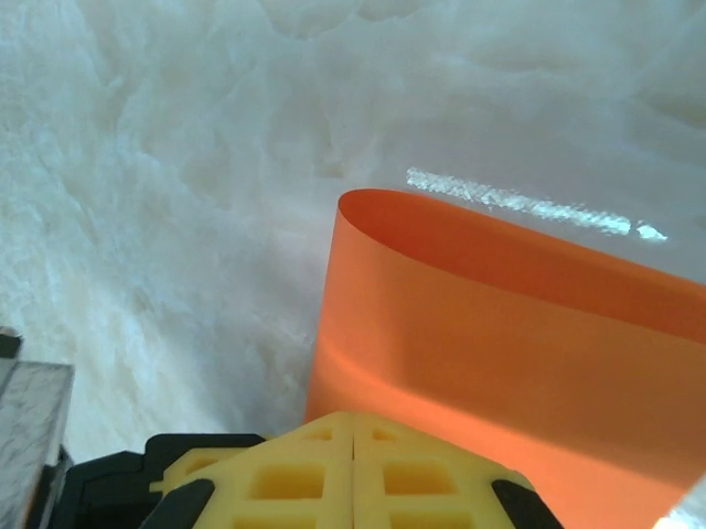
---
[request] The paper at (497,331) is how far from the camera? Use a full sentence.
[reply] The camera sees the paper at (497,331) at a depth of 0.10 m.
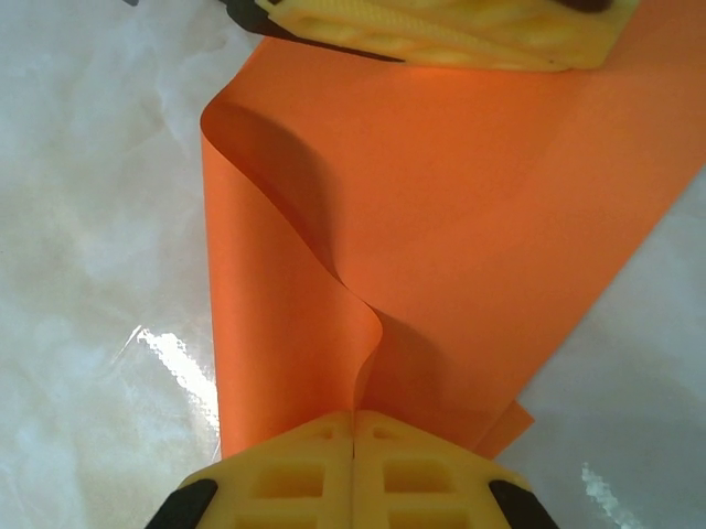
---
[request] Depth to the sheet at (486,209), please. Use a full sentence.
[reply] The photo places the sheet at (486,209) at a depth of 0.09 m.
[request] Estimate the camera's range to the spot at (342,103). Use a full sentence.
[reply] The distance between the lens and the spot at (342,103) is 0.10 m.
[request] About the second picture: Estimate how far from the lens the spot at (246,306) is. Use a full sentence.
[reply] Seen from the camera, the spot at (246,306) lies at a depth of 0.10 m.
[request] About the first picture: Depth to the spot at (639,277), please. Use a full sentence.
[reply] In camera coordinates, the spot at (639,277) has a depth of 0.09 m.
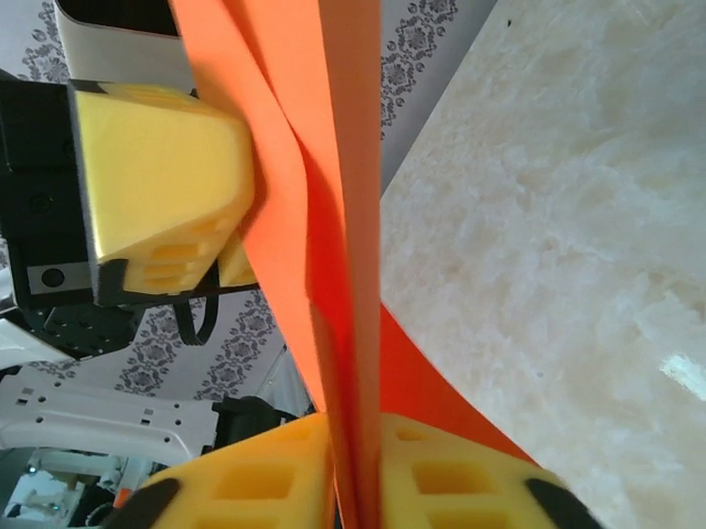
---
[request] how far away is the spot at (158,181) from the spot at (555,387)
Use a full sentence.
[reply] A string stretched from the spot at (555,387) to the spot at (158,181) would measure 0.31 m.
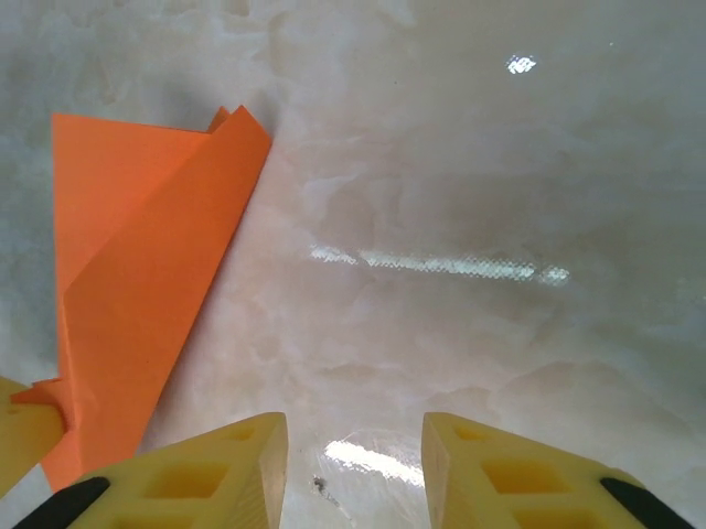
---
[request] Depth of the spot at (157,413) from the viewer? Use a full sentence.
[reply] The distance from the camera to the spot at (157,413) is 0.20 m.
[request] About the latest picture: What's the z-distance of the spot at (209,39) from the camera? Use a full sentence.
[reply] From the lens, the spot at (209,39) is about 0.17 m away.
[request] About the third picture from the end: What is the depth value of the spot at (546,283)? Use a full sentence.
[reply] Judging by eye, the spot at (546,283) is 0.09 m from the camera.
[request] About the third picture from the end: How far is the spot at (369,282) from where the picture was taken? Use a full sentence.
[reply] The camera is separated from the spot at (369,282) by 0.10 m.
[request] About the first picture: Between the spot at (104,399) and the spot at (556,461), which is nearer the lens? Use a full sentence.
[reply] For the spot at (556,461) versus the spot at (104,399), closer to the camera is the spot at (556,461).
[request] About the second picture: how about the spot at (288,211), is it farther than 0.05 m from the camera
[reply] yes
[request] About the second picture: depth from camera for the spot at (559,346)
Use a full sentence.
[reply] Seen from the camera, the spot at (559,346) lies at a depth of 0.09 m.
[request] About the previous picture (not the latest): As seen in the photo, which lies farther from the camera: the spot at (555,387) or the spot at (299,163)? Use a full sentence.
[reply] Seen from the camera, of the spot at (555,387) and the spot at (299,163) the further one is the spot at (555,387).
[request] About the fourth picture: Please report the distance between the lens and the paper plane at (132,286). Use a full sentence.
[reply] The camera is separated from the paper plane at (132,286) by 0.15 m.
